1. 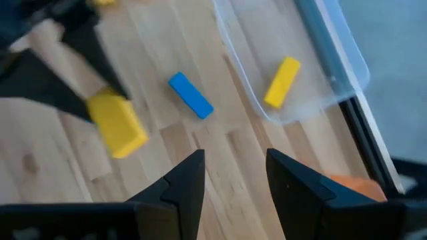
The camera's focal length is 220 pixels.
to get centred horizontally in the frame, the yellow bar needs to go left.
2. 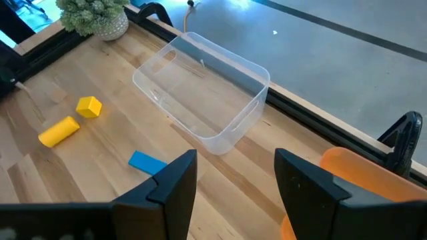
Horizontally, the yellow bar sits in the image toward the left.
